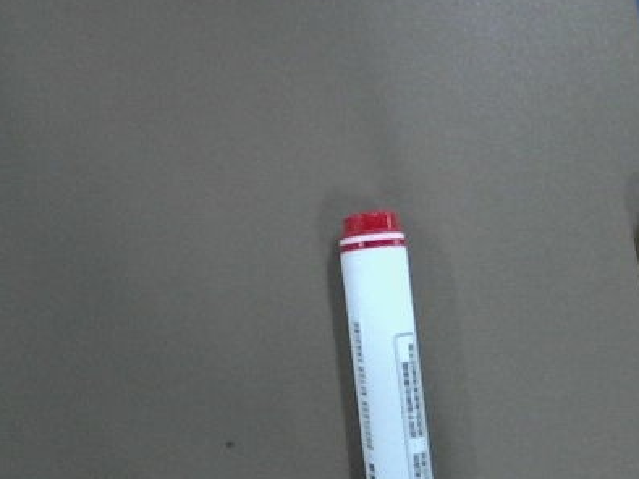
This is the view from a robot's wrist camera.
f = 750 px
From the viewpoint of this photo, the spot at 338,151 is seven inches away.
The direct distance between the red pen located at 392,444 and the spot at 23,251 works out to four inches.
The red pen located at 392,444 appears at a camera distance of seven inches.
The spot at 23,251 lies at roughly seven inches from the camera.
